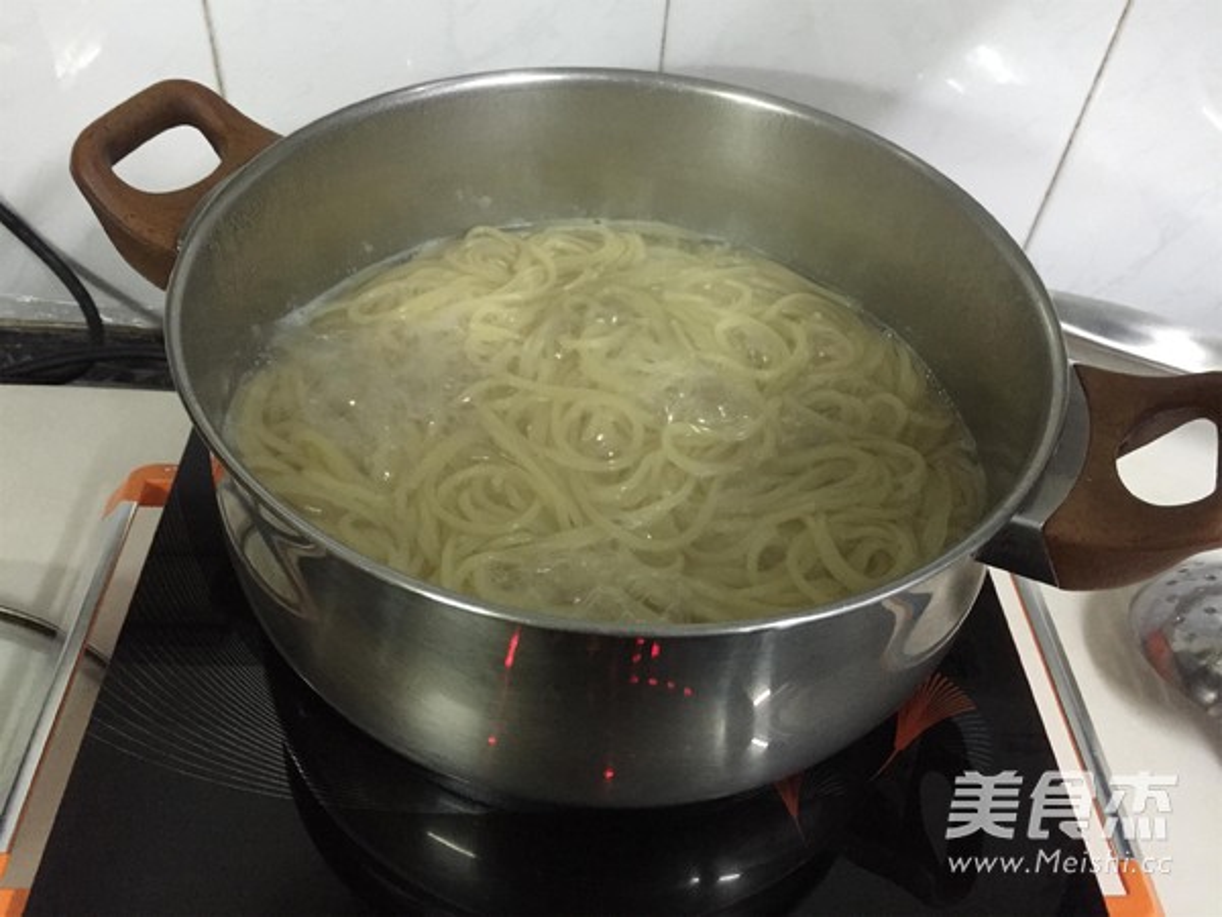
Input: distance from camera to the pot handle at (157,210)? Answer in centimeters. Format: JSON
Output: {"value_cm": 46.4}
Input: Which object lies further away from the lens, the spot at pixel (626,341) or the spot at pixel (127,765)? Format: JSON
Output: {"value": "spot at pixel (626,341)"}
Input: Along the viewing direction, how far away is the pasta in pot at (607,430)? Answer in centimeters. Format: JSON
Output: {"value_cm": 51.0}
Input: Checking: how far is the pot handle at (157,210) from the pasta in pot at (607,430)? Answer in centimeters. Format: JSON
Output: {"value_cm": 14.8}
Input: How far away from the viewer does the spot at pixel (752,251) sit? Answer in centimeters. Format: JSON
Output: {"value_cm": 57.7}
